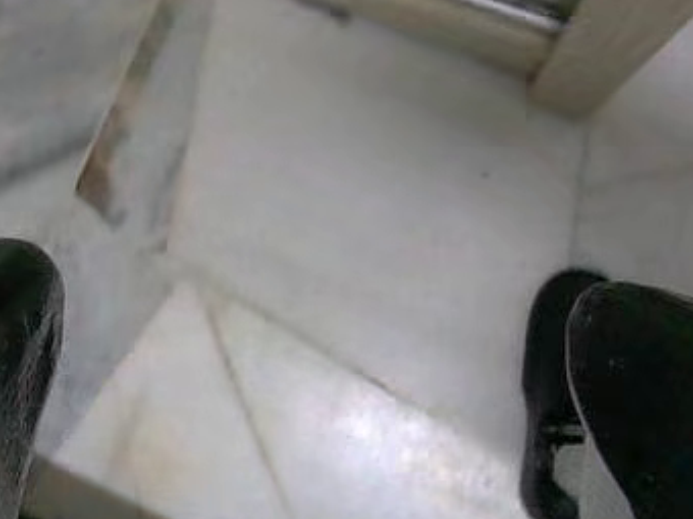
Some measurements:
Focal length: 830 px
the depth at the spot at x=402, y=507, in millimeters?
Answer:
Approximately 637 mm
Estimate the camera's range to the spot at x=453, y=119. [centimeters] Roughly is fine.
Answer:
Approximately 63 cm
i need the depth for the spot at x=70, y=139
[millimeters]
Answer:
Approximately 671 mm
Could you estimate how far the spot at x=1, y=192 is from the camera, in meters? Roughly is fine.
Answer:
Approximately 0.67 m
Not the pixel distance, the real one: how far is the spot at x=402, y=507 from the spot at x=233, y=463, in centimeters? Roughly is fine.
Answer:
Approximately 13 cm
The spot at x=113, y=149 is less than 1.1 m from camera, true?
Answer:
Yes
